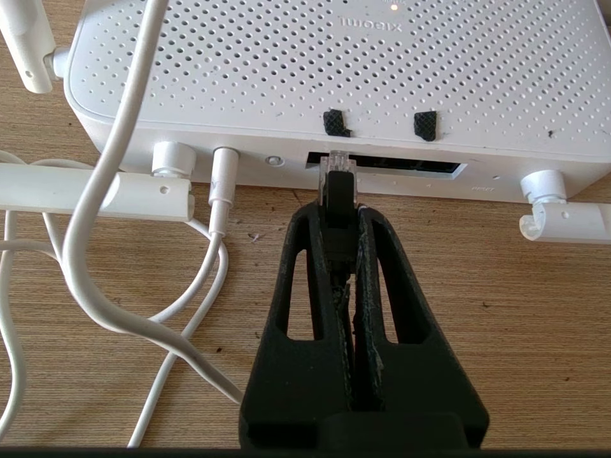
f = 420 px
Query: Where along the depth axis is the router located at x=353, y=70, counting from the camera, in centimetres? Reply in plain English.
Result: The router located at x=353, y=70 lies at roughly 14.1 centimetres from the camera.
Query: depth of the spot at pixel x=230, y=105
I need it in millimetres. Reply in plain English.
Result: Looking through the camera, the spot at pixel x=230, y=105 is about 132 millimetres away.
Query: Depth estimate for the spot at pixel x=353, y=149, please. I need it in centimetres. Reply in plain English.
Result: The spot at pixel x=353, y=149 is at a depth of 13.7 centimetres.
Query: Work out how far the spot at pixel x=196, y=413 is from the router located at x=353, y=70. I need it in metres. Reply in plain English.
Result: The estimated distance from the router located at x=353, y=70 to the spot at pixel x=196, y=413 is 0.123 metres.
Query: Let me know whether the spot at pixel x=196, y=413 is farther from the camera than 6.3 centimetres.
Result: yes
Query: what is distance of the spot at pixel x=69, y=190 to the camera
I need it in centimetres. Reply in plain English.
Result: The distance from the camera to the spot at pixel x=69, y=190 is 13.0 centimetres.
